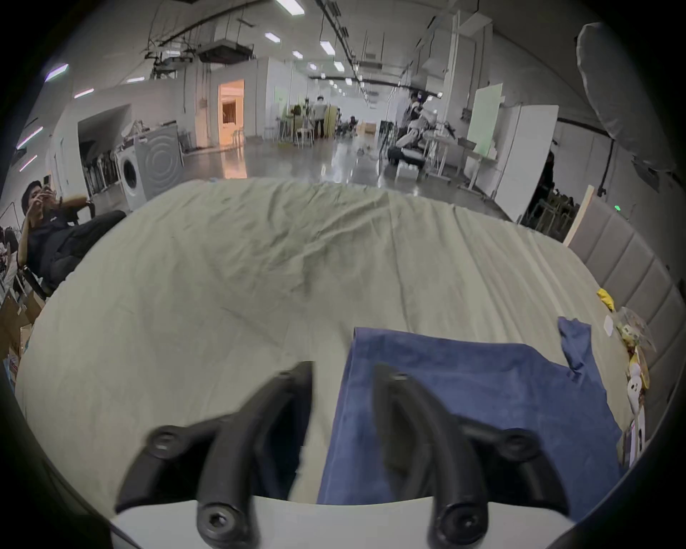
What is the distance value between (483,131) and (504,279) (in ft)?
12.50

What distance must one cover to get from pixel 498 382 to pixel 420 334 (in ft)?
0.38

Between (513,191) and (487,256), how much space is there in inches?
109.13

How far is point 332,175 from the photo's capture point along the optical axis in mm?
2635

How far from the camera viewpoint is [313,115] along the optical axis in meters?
4.83

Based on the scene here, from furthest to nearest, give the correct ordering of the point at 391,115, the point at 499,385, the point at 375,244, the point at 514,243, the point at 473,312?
1. the point at 391,115
2. the point at 514,243
3. the point at 375,244
4. the point at 473,312
5. the point at 499,385

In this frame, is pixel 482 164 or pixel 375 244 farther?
pixel 482 164

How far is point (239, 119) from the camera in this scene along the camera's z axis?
15.259 ft

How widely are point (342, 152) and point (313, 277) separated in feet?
15.42

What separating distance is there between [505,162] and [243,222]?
11.775 ft

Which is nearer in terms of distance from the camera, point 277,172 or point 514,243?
point 514,243

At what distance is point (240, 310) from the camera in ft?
0.79

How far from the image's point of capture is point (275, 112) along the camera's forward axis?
185.26 inches

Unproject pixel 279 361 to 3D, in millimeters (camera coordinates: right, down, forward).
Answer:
(-69, 92, 199)

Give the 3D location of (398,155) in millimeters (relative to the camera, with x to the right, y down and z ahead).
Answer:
(972, -2111, 3099)

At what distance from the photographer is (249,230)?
38.9 centimetres

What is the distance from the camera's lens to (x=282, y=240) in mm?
367

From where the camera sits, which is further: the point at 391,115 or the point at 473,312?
the point at 391,115

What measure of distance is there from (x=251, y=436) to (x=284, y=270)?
276mm

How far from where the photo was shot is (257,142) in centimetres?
484.0

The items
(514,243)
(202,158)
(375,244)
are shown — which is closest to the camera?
(375,244)

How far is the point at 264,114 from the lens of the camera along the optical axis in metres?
4.51

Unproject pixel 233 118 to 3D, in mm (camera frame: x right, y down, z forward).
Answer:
(-3494, -5018, 4608)
